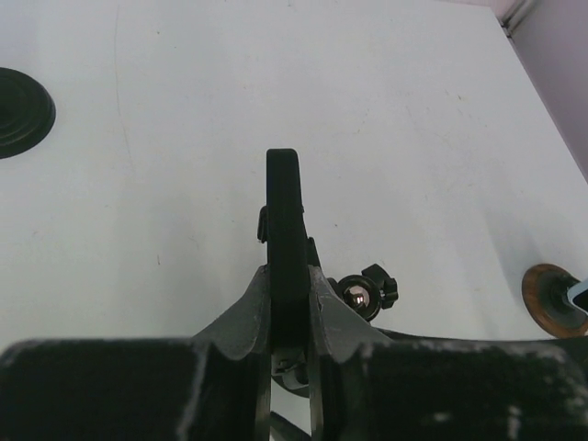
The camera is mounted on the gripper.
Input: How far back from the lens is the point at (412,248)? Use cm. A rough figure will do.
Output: 43 centimetres
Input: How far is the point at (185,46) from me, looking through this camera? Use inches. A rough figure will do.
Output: 19 inches
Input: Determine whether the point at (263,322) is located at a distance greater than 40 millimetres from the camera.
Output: Yep
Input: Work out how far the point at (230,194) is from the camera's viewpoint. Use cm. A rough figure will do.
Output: 41 centimetres
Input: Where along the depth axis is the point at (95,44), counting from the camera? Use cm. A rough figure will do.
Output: 45 centimetres
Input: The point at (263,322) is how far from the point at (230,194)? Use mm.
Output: 333 millimetres
